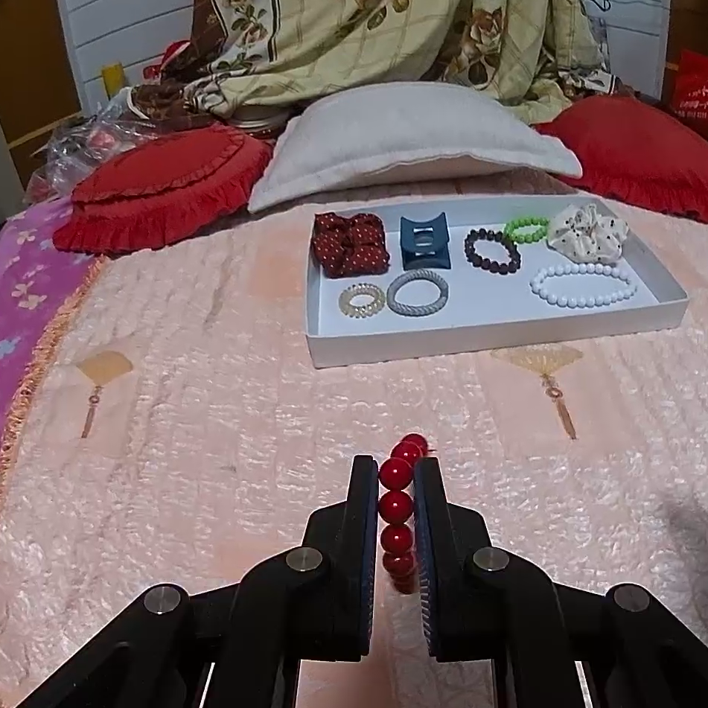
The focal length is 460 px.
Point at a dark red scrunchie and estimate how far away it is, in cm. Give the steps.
Pixel: (350, 242)
Edge pixels: (311, 247), (385, 240)
Span in the image = sqrt((385 - 311)**2 + (247 - 240)**2) = 74 px
Physical span ~ 7.2 cm
Depth = focal length * physical span / span in the image = 460 * 7.2 / 74 = 44.8 cm
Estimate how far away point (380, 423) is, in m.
0.32
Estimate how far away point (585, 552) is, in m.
0.24
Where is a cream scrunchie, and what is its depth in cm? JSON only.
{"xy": [588, 232], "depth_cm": 44.1}
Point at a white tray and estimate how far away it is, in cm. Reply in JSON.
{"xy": [502, 331], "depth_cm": 34.7}
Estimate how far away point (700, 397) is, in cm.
31.0
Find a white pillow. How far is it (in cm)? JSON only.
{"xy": [413, 138], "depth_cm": 52.1}
